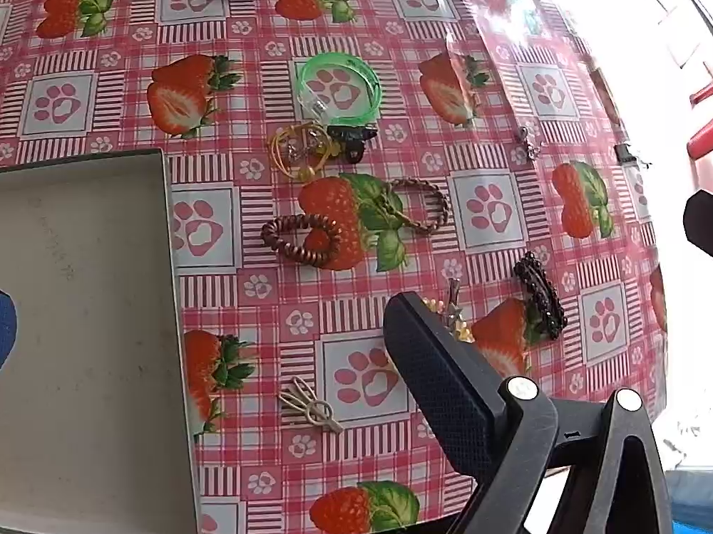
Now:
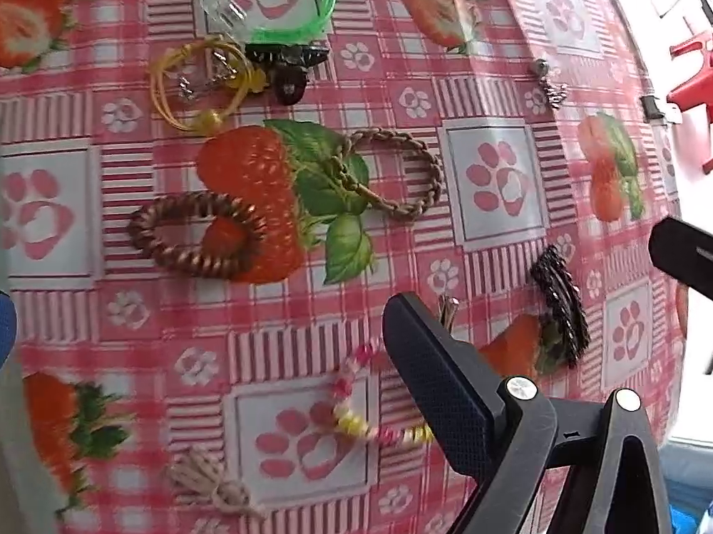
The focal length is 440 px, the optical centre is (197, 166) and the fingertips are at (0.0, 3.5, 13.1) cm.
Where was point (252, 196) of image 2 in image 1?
[333, 218]
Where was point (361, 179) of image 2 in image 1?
[398, 208]
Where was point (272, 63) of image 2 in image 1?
[343, 138]
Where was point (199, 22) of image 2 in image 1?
[297, 111]
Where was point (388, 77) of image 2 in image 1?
[415, 146]
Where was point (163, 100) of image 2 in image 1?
[280, 160]
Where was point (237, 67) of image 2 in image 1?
[322, 140]
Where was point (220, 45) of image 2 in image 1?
[312, 127]
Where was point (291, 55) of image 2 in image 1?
[355, 133]
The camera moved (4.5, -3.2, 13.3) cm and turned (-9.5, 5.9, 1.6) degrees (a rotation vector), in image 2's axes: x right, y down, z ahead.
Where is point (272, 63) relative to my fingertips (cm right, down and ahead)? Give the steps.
In image 1: (343, 138)
Lens distortion: too large to triangulate
Estimated depth ≈ 21.5 cm
Right of the camera ≈ 3.8 cm
Down from the camera ≈ -5.2 cm
Offset = (right, down, depth) − fingertips = (3.8, -5.2, 21.5) − (0.0, 3.5, 13.1) = (3.8, -8.7, 8.4) cm
Would closing now pinch that exact spot? no
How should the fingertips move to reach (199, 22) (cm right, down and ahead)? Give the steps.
In image 1: (297, 111)
Lens distortion: too large to triangulate
Estimated depth ≈ 23.2 cm
Right of the camera ≈ 0.1 cm
Down from the camera ≈ -7.9 cm
Offset = (right, down, depth) − fingertips = (0.1, -7.9, 23.2) − (0.0, 3.5, 13.1) = (0.1, -11.4, 10.1) cm
Would closing now pinch that exact spot? no
